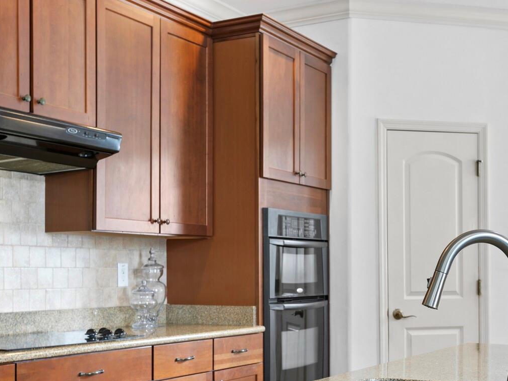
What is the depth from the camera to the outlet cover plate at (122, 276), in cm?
385.0
